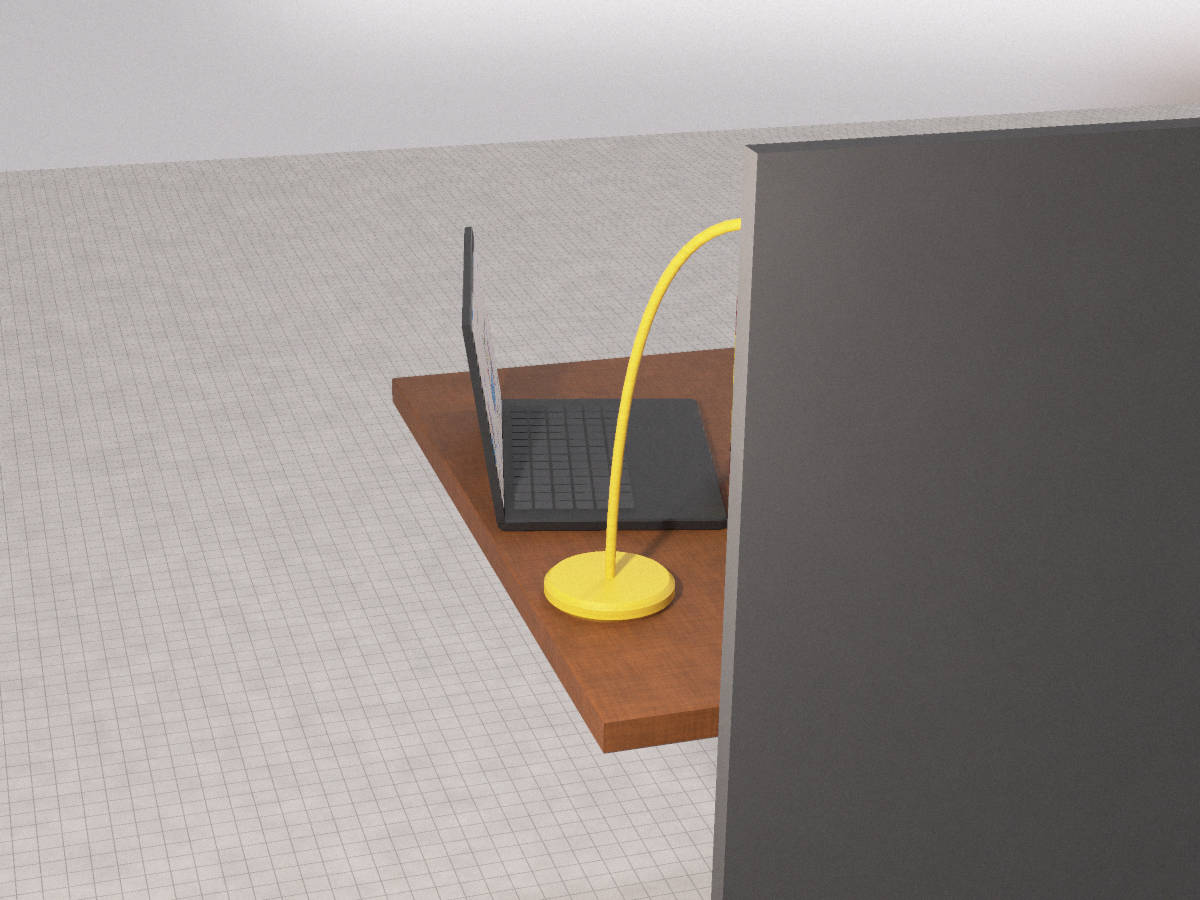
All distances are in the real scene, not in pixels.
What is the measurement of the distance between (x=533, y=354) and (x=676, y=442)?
251.8 cm

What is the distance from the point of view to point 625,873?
2668 millimetres

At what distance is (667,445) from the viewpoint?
202.7 centimetres

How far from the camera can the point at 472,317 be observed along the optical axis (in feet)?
6.00

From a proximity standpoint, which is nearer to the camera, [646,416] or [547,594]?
[547,594]

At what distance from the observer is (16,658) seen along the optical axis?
3185mm

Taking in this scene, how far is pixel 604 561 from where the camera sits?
5.781 ft

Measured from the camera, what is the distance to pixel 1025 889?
1356 millimetres

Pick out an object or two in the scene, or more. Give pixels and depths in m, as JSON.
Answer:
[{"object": "laptop", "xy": [575, 448], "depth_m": 2.013}]

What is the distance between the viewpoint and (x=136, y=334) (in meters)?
4.62

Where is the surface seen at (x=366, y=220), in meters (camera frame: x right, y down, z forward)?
(-0.633, -0.622, 5.511)

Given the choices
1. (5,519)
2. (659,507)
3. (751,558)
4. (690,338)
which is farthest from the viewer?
(690,338)

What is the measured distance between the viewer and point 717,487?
193.1 centimetres

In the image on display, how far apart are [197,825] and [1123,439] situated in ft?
5.96

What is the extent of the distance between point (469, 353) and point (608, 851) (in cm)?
112.1

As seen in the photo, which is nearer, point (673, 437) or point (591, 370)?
point (673, 437)

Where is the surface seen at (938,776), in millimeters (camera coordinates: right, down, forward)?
(216, 208, 1298)

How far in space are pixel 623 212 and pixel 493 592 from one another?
2.39m
